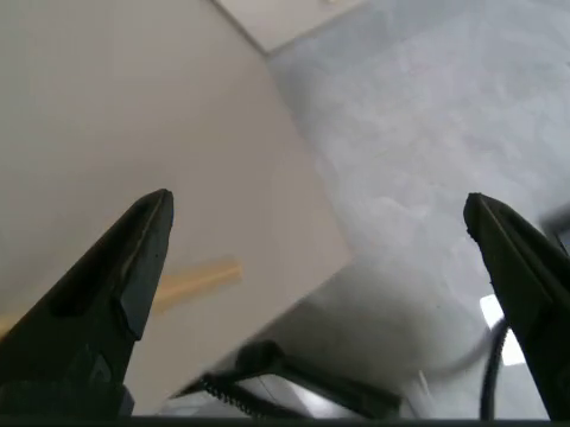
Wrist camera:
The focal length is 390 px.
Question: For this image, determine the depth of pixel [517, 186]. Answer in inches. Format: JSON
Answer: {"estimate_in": 26.3}

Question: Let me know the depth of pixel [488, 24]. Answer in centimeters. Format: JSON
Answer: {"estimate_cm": 67.1}

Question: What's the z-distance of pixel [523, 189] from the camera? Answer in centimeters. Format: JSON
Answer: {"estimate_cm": 66.5}

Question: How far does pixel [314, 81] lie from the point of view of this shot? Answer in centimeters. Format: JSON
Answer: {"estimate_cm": 77.2}

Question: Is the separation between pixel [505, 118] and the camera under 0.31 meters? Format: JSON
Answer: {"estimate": false}

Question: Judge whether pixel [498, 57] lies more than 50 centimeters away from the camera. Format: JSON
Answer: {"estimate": true}

